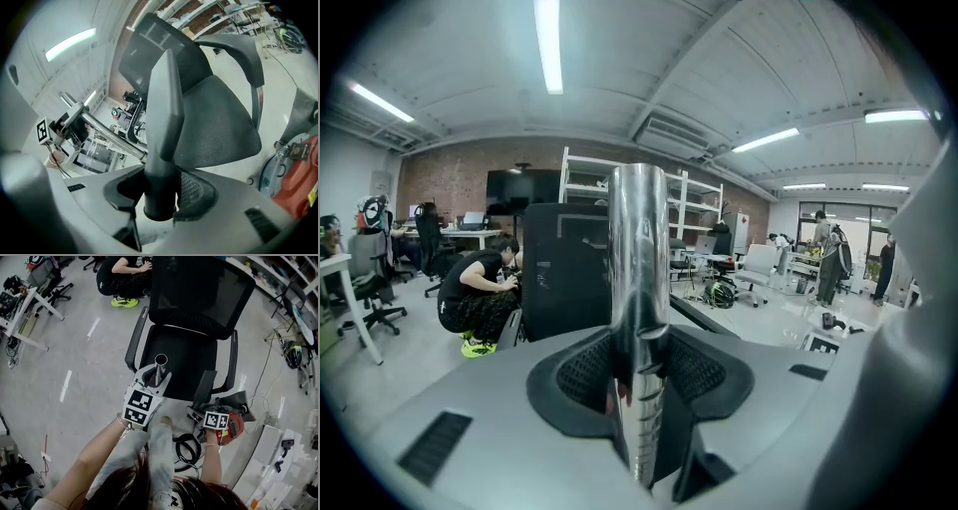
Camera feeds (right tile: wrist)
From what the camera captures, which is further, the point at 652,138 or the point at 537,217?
the point at 652,138

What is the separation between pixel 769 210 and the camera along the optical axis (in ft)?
17.172

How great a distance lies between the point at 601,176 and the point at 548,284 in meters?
2.934

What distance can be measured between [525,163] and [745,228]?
17.614 ft

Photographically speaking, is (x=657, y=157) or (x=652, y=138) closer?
(x=652, y=138)

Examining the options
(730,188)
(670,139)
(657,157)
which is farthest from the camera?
(730,188)

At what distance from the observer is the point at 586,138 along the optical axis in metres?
2.584

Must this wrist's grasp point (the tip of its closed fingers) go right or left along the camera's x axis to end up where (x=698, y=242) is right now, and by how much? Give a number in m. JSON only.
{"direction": "right", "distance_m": 0.725}

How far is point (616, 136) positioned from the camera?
2778 millimetres

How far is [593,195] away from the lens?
2.730 m

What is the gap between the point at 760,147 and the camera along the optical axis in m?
2.515

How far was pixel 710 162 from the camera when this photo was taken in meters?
3.336

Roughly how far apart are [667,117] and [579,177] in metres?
2.042

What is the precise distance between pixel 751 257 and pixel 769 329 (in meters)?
1.367

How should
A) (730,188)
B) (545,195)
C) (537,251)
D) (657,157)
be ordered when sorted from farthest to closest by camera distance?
(730,188), (657,157), (545,195), (537,251)

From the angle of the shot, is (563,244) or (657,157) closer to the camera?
(563,244)

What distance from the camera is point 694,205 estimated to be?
2.909 meters

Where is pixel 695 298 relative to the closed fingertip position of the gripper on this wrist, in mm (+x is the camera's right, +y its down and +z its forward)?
(882, 656, 2093)

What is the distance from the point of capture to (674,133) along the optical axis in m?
2.428

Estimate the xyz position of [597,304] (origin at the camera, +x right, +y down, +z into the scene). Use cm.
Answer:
(-14.0, 18.1, 50.5)

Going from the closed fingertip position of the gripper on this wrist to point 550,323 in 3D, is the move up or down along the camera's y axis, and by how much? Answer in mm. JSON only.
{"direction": "down", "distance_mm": 167}

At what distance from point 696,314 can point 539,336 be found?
51.4 cm

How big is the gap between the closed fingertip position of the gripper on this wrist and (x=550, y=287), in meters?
0.427

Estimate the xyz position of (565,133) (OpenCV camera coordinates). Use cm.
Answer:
(-142.7, -238.0, 237.1)

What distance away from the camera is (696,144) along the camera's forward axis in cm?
260.2

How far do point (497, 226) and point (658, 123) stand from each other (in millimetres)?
3555

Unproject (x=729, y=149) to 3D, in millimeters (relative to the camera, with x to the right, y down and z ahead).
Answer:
(2071, -2356, 2724)
